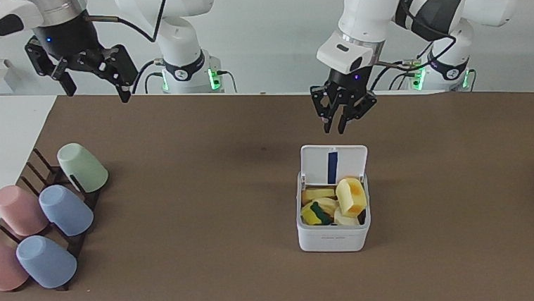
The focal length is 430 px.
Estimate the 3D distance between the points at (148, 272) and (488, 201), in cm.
79.3
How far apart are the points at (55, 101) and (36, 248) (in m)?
0.567
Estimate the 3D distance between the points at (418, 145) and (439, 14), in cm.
47.8
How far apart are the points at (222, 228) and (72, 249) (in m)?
0.315
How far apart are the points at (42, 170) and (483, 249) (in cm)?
105.9
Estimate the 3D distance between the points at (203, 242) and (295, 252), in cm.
20.6
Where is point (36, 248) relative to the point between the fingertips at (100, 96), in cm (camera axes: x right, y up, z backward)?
-17.0, -26.7, -9.8
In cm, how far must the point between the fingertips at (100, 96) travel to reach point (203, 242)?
38.8
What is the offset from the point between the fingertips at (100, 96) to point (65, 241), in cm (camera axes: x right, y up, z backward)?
-18.6, -27.1, -21.5
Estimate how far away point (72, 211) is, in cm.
90.6
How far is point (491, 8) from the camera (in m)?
1.105
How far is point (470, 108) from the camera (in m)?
1.214
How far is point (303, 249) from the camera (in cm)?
94.9
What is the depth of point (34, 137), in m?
1.128
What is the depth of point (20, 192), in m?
0.888
